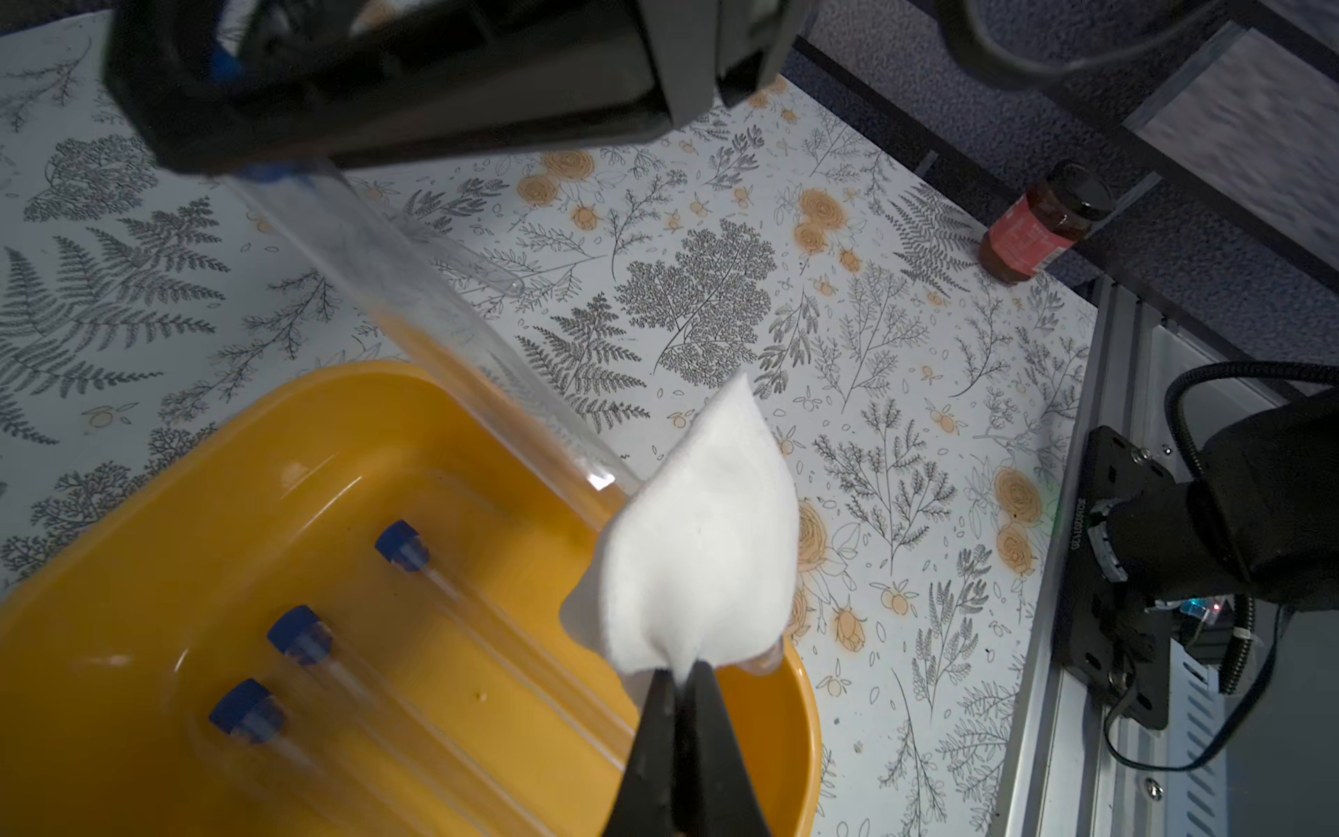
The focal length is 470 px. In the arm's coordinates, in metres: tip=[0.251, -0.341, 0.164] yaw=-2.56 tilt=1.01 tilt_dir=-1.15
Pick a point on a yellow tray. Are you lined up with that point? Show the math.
Yellow tray: at (217, 506)
Going straight down, the gripper lands at: (601, 695)
Gap right in the image: about -0.148 m
Gap up in the image: about 0.055 m
Image right, in the arm's axes = (cos(yaw), sin(yaw)) = (cos(-2.56), sin(-2.56)) = (-0.836, -0.549)
Image up, in the arm's axes = (-sin(yaw), cos(yaw)) = (0.549, -0.836)
Move = gap right * image right + gap up * image up = -0.148 * (-0.836, -0.549) + 0.055 * (0.549, -0.836) = (0.154, 0.035) m
Target = tip + move = (0.251, -0.341) + (0.154, 0.035) = (0.405, -0.306) m
Length of the move = sqrt(0.154^2 + 0.035^2) = 0.158 m
Lined up (within 0.02 m)? 0.158 >= 0.02, so no
